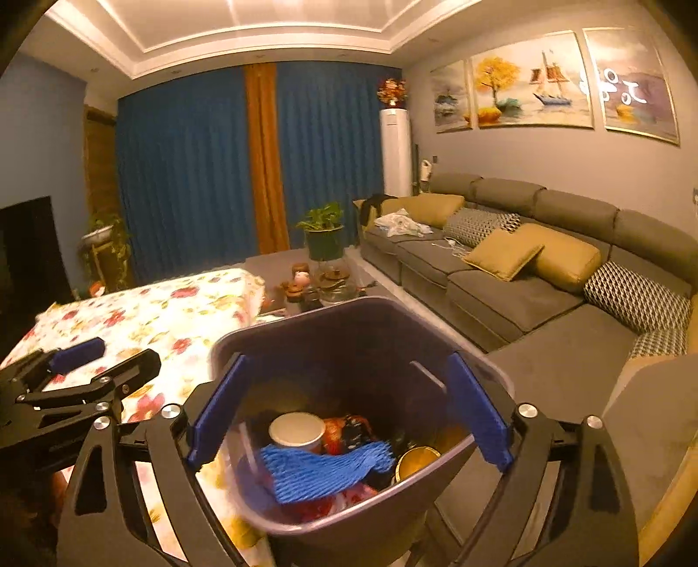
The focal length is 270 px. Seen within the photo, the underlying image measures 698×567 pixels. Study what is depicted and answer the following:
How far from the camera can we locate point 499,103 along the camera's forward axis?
5.492ft

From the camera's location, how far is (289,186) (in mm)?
2961

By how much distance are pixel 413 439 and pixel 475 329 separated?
1146 millimetres

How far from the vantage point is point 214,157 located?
2.547 metres

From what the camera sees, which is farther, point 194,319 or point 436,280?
point 436,280

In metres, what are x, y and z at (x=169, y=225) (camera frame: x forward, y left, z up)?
(2.598, 2.069, 0.709)

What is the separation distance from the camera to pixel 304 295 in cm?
116.4

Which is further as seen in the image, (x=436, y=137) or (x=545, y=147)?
(x=436, y=137)

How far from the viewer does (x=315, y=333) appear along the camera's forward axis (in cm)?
32.5

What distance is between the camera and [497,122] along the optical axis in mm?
1791

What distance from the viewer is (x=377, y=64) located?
8.661 feet

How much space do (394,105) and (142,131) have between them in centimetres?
307.5

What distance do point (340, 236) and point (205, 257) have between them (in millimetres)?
2281

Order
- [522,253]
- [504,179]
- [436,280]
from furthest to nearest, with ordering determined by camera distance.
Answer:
[504,179] → [436,280] → [522,253]

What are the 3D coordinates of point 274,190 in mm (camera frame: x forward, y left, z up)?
(2909, 839, 1106)

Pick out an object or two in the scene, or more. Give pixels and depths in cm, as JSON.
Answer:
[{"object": "bin", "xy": [463, 454], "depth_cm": 15.1}]

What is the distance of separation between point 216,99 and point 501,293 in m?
3.337

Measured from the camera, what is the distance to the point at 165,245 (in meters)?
2.656
